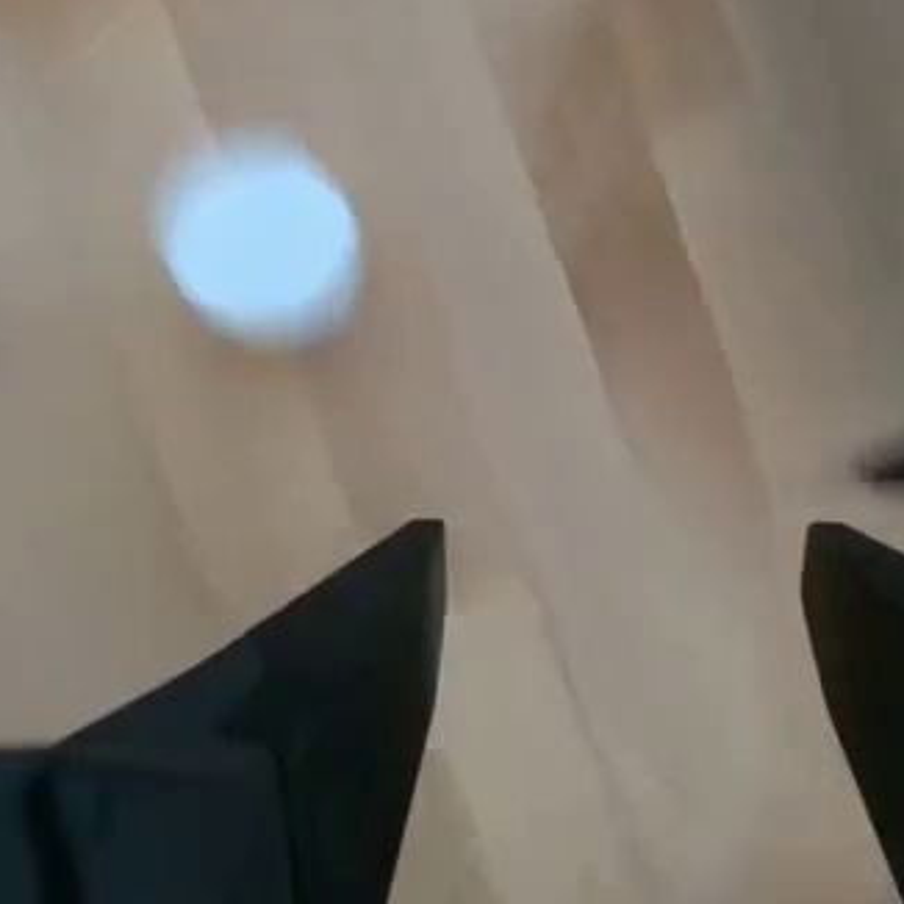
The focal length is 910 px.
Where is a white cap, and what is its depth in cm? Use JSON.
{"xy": [256, 223], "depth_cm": 21.2}
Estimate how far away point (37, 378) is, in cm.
25.5
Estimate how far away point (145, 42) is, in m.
0.271
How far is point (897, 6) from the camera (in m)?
0.361
